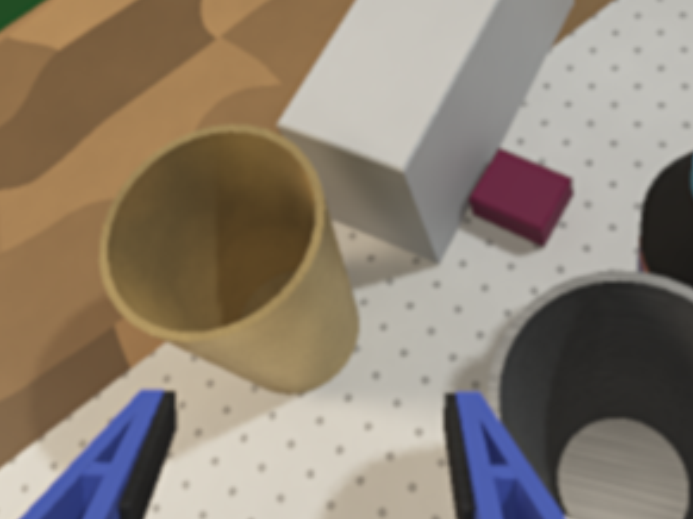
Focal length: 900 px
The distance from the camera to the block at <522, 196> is three hundred eighty-two millimetres.
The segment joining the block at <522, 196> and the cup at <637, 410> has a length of ninety-six millimetres.
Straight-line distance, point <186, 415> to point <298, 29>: two hundred six millimetres.
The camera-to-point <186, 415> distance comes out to four hundred one millimetres.
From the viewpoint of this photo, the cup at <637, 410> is three hundred forty-two millimetres away.
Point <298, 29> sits four hundred seventy-three millimetres from the camera.
